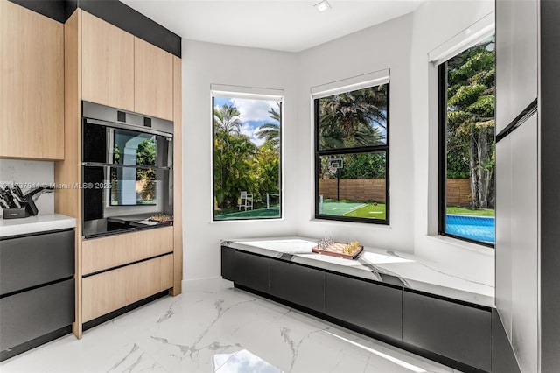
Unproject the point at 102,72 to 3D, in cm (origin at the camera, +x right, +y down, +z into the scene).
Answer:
(-147, -95, 239)

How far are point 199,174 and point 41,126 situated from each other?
56.2 inches

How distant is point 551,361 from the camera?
68 centimetres

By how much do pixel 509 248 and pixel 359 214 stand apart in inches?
79.9

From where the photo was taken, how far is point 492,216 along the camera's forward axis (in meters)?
2.03

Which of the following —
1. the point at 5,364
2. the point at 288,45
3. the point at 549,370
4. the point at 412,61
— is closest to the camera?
the point at 549,370

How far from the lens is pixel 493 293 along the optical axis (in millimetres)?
1700

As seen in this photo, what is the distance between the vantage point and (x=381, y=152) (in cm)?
298

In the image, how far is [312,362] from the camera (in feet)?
6.42

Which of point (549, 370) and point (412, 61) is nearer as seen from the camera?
point (549, 370)

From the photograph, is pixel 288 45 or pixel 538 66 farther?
pixel 288 45

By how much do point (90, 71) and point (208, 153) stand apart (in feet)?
4.36

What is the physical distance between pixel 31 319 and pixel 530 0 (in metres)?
3.06

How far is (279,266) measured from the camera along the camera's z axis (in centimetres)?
274

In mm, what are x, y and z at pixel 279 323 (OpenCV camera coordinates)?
(-4, 1182, 2486)

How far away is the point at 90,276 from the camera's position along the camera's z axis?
7.57ft

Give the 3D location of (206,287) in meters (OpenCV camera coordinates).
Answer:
(-0.84, 1.14, 3.26)

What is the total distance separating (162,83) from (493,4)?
277cm

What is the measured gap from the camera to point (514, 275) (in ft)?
3.41

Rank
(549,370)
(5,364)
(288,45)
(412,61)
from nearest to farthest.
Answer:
(549,370) → (5,364) → (412,61) → (288,45)

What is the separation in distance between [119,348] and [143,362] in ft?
0.99

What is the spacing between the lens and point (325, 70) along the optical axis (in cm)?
327

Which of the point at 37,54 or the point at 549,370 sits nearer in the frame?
the point at 549,370
